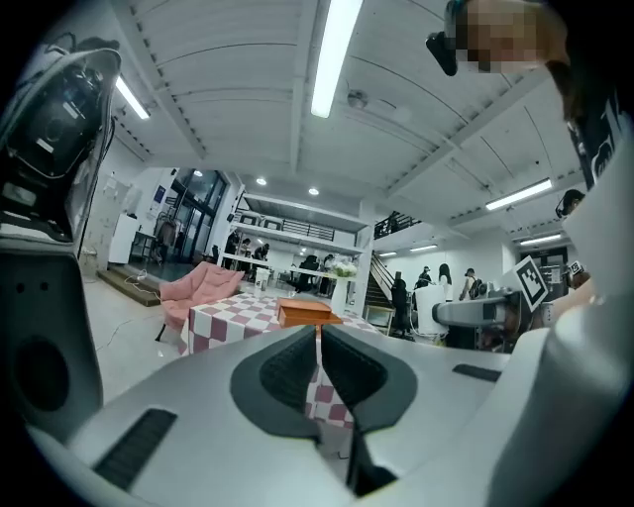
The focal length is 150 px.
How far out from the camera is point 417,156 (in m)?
1.791

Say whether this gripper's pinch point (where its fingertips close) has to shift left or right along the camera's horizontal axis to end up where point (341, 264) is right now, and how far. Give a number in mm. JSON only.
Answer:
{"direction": "right", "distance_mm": 139}

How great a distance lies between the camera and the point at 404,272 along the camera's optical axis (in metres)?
6.106

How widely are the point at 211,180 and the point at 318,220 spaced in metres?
6.237

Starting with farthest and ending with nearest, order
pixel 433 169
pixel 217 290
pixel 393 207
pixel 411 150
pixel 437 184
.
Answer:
pixel 393 207
pixel 437 184
pixel 433 169
pixel 411 150
pixel 217 290

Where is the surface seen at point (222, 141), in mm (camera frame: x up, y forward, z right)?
(1996, 2026, -1693)

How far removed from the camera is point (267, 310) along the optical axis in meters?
0.710

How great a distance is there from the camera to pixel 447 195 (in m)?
2.370

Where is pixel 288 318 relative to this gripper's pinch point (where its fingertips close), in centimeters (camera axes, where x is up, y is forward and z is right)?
(-17.7, 38.7, -10.9)

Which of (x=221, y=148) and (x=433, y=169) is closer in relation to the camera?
(x=433, y=169)

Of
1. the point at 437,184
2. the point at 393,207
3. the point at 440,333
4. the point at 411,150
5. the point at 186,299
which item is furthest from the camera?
the point at 393,207

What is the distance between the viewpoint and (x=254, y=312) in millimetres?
623

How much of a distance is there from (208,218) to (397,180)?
7474mm

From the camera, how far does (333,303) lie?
0.922 meters

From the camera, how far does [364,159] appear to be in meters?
2.195

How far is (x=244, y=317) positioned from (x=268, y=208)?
2.018 m

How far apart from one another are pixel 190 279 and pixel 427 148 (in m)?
3.483

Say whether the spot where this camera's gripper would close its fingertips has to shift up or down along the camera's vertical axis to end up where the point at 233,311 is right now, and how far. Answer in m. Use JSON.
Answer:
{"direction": "down", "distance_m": 0.198}

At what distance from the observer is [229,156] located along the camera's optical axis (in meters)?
2.397

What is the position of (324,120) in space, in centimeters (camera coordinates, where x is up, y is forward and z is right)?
(175.0, 158.7, 9.0)

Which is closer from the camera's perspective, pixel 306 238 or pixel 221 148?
pixel 306 238

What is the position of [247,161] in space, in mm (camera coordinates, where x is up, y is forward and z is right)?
(1760, 2471, -1357)

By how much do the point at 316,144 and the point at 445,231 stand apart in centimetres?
464.4

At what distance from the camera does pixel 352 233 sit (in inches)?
109.87

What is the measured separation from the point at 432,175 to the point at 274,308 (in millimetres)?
3032

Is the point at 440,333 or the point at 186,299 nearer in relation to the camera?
the point at 440,333

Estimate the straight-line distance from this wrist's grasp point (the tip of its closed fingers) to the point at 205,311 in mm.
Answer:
584
